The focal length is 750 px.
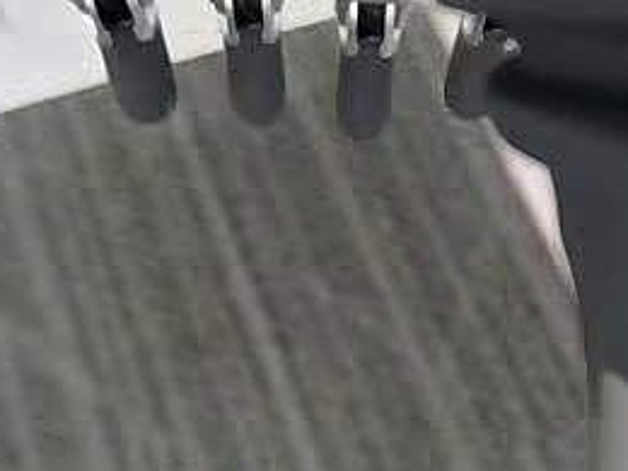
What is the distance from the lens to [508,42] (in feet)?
0.42

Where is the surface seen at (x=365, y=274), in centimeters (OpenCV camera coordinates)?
(4.4, 3.4, 63.6)

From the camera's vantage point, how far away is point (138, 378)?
0.59 metres

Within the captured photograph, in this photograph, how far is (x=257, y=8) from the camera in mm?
158

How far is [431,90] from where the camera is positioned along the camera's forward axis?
707 millimetres

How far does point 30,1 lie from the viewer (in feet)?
1.94

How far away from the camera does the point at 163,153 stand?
66.9 centimetres

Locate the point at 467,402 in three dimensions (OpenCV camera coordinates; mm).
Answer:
(124, 137, 599)

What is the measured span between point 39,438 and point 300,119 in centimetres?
34.1

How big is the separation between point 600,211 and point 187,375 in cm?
56.5

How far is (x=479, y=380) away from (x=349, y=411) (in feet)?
0.37

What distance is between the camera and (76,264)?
627 mm

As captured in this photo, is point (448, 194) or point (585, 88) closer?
point (585, 88)

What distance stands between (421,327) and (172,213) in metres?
0.23

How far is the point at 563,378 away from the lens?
2.004 ft

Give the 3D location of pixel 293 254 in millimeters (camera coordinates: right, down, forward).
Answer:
(-18, 17, 640)

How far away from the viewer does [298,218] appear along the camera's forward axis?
0.65 m

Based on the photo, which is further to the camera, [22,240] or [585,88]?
[22,240]

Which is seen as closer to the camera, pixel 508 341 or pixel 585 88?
pixel 585 88

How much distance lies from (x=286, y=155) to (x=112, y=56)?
20.27 inches

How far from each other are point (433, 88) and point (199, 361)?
0.33m
